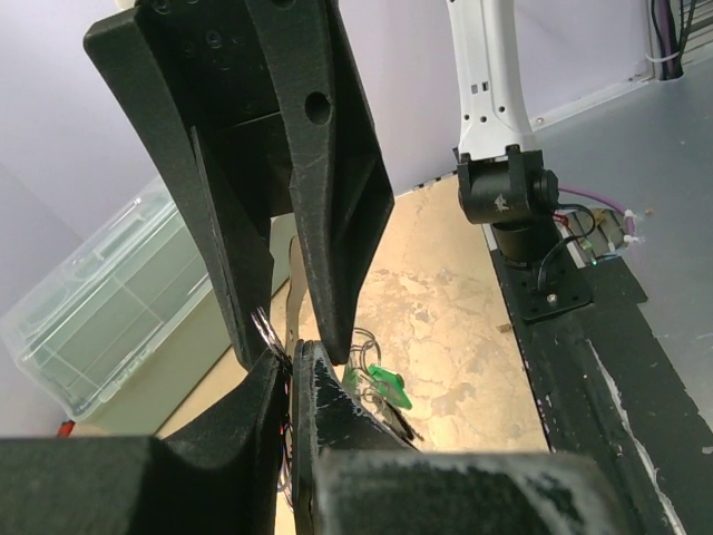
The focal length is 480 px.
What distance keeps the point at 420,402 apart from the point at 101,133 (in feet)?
2.24

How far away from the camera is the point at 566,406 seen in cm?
43.2

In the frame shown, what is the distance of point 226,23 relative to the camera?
148 mm

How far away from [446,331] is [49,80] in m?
0.72

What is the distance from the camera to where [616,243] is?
0.53 metres

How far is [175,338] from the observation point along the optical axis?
0.62 m

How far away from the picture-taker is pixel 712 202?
514mm

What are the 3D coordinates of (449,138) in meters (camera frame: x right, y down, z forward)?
(0.149, -0.209, 0.791)

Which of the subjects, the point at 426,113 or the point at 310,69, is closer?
the point at 310,69

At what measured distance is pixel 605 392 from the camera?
1.393 feet

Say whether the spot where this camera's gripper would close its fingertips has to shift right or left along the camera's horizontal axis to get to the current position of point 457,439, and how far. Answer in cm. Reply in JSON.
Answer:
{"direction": "right", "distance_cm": 11.3}

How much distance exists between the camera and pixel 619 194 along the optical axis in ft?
1.89

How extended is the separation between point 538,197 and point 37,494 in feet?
1.59

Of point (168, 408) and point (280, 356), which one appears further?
point (168, 408)

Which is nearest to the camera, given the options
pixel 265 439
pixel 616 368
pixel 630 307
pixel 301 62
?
pixel 265 439

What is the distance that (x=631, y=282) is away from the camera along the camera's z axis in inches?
19.18

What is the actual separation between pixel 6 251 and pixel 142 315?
390mm

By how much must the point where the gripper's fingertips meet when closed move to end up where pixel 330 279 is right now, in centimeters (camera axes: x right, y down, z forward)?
(1.0, -2.2, 0.3)

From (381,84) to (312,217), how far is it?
2.093ft

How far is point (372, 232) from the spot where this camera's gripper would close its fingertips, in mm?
60

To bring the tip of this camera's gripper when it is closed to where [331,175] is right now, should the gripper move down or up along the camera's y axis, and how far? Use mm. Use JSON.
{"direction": "up", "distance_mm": 54}

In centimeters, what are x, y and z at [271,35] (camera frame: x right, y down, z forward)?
(-2.5, -6.7, 13.6)

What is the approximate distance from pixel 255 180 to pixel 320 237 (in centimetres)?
5.3

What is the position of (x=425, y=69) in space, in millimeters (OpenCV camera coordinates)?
(99, -291, 715)

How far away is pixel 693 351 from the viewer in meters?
0.42

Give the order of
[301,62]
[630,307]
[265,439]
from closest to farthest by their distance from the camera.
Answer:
[265,439], [301,62], [630,307]

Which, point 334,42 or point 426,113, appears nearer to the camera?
point 334,42
